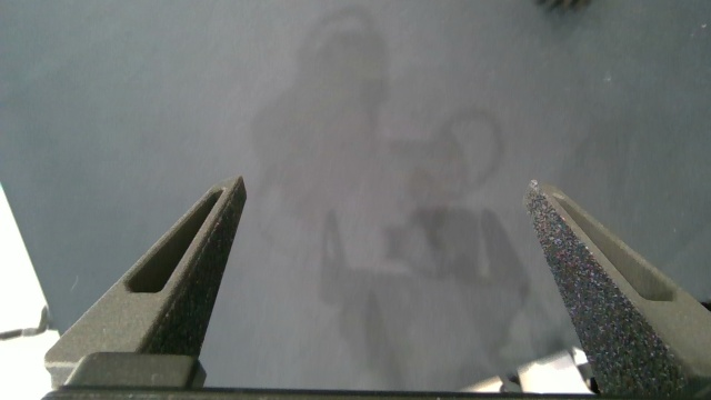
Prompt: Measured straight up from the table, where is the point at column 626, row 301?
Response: Its height is 6.2 inches.

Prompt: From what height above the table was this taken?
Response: The camera is at 9.5 inches.

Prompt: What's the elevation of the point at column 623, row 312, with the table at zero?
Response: It's 6.2 inches up.

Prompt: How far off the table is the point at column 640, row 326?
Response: It's 6.3 inches up.

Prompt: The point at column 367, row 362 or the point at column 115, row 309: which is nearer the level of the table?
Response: The point at column 367, row 362 is lower.

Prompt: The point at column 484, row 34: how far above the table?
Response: It's 0.0 inches up.

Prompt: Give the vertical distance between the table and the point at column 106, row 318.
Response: Its height is 7.2 inches.

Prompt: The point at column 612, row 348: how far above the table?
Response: Its height is 6.0 inches.

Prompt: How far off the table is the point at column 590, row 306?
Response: Its height is 5.7 inches.

